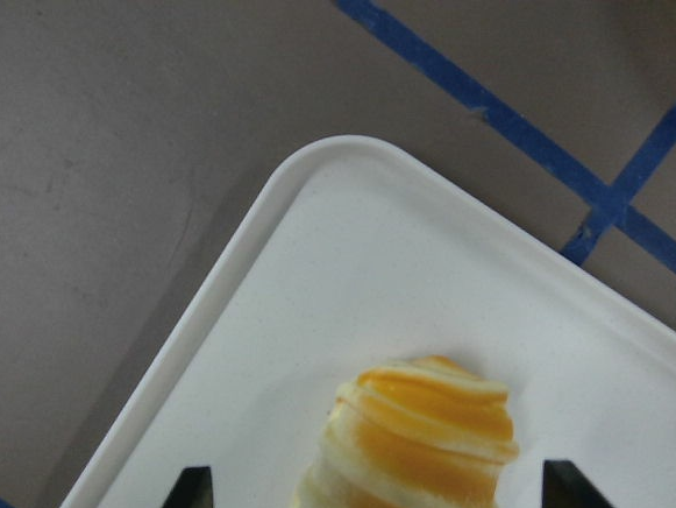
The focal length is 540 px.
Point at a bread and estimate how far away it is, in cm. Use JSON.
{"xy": [399, 482], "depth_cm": 16.8}
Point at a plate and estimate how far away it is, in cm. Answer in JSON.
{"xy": [361, 261], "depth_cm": 20.3}
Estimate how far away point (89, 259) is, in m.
0.20
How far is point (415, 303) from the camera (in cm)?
20.5
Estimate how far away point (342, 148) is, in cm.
19.4
